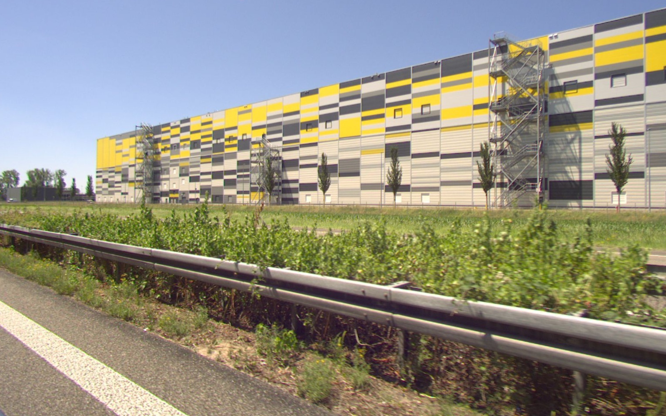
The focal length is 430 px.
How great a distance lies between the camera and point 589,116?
219 ft

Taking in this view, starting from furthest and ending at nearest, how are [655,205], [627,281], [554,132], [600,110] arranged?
1. [554,132]
2. [600,110]
3. [655,205]
4. [627,281]

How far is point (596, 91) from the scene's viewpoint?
66.3 meters

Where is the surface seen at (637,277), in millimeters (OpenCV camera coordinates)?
(2242, 491, 3236)

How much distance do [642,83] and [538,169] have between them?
59.7 feet

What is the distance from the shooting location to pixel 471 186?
260ft

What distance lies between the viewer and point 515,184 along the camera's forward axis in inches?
2912

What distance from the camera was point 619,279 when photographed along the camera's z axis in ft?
10.6

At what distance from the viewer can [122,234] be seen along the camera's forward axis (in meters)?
7.19

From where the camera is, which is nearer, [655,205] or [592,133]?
[655,205]

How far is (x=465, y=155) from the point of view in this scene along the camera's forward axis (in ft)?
262

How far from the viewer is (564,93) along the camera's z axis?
69.1 m

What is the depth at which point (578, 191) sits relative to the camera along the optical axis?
6793 cm

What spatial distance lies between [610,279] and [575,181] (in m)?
74.8

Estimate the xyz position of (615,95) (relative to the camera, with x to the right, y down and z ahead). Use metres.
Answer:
(42.20, -16.32, 64.68)

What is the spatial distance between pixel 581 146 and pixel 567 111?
5854mm

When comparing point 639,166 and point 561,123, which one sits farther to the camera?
point 561,123

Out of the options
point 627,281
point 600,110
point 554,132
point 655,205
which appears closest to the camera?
point 627,281

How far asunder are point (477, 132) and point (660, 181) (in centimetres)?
2791

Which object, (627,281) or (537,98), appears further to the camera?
(537,98)

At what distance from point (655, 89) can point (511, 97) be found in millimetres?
19029

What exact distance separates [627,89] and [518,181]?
19.8 metres

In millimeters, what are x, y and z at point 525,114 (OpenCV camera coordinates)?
(32445, -15314, 73042)
